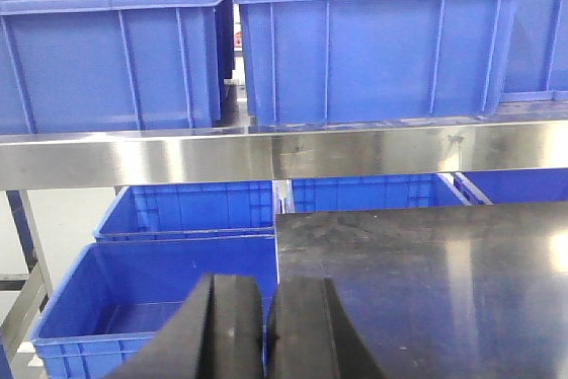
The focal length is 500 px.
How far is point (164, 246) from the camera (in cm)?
107.2
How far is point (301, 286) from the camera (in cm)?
10.8
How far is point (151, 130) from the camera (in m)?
0.628
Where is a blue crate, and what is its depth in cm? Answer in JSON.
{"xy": [124, 289], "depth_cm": 110.6}
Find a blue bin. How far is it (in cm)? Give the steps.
Location: (367, 50)
Opposite edges: (245, 53), (508, 46)
Apparent size = √((508 - 245)² + (53 - 46)²) = 263 px
Actual size ≈ 32.6 cm
Distance = focal length · actual size / apparent size = 500 · 32.6 / 263 = 62.0 cm
